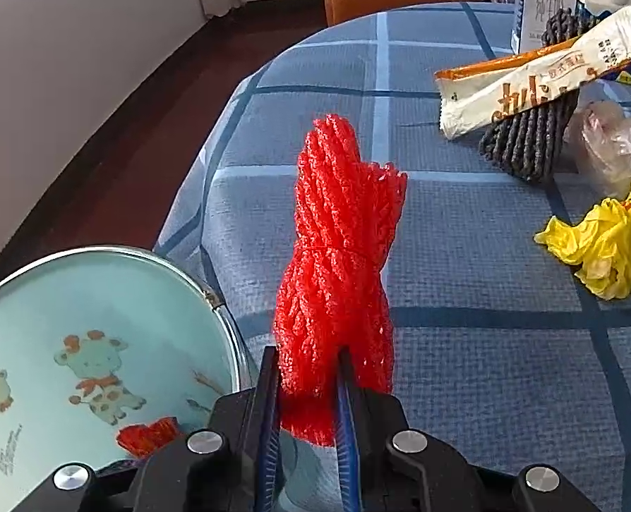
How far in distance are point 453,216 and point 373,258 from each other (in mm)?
106

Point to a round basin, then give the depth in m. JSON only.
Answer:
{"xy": [37, 354], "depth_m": 0.270}

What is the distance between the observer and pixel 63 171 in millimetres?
1300

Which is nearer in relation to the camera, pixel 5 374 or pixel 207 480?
pixel 207 480

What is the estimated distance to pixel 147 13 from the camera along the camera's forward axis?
166.3cm

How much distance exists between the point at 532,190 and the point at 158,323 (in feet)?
0.835

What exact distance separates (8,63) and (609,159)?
1450mm

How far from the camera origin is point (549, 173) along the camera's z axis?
0.218 meters

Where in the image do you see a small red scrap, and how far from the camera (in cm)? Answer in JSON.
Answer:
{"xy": [146, 435], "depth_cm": 35.8}

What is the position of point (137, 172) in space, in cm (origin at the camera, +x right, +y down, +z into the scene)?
(-63.6, -29.9, 144.7)

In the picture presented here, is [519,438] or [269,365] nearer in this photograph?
[269,365]

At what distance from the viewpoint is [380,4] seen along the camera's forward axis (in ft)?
3.240

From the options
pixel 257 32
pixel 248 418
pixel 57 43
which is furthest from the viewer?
pixel 257 32

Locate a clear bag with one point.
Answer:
[629,149]

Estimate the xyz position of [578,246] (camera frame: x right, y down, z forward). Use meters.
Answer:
(0.119, -0.004, 0.171)

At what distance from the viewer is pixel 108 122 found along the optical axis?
151.3 centimetres

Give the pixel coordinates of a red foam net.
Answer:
[340, 276]

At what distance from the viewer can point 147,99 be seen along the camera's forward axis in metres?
1.748

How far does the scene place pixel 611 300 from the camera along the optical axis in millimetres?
176

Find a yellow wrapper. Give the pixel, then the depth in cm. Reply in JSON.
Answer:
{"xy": [605, 241], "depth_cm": 15.9}

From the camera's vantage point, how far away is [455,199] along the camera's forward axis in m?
0.232

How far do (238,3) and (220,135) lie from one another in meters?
2.460

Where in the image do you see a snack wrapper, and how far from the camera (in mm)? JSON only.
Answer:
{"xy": [538, 82], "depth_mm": 215}
